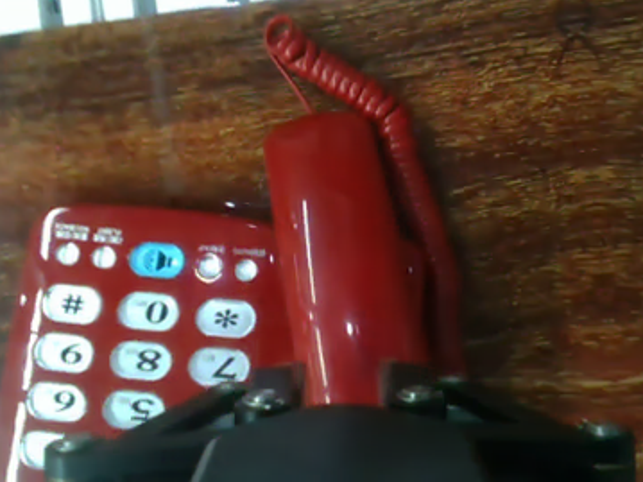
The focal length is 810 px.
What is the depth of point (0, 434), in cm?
31.5
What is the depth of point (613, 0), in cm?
34.1
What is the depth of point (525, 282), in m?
0.35
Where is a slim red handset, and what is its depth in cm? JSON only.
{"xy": [359, 328], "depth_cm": 30.4}
